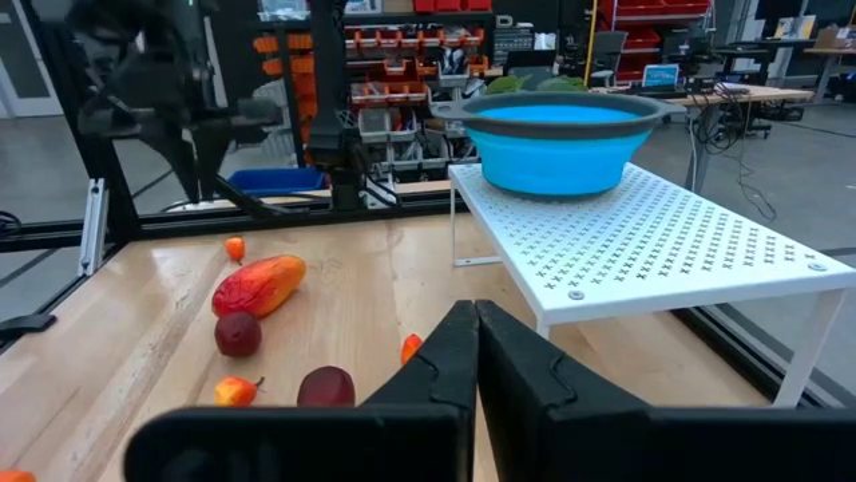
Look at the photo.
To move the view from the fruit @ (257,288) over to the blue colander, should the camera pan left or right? right
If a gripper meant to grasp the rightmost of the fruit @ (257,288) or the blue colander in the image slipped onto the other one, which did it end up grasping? the fruit
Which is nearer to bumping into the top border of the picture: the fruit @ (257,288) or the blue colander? the blue colander
